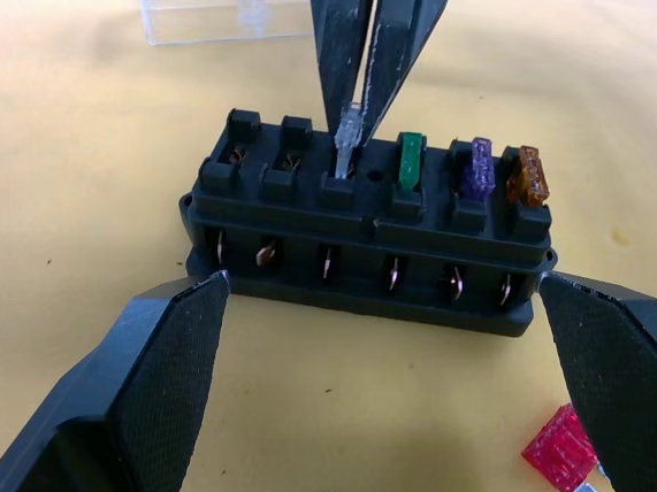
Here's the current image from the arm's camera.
[INFO] 3D dist pixel (398,296) to pixel (101,193): 10.5 centimeters
[INFO] proximity winner pixel (258,124) vs pixel (442,491): Pixel (442,491)
[INFO] pixel (101,193) or pixel (398,296) nearer camera: Pixel (398,296)
[INFO] less depth (pixel (238,33) vs pixel (478,150)): Pixel (478,150)
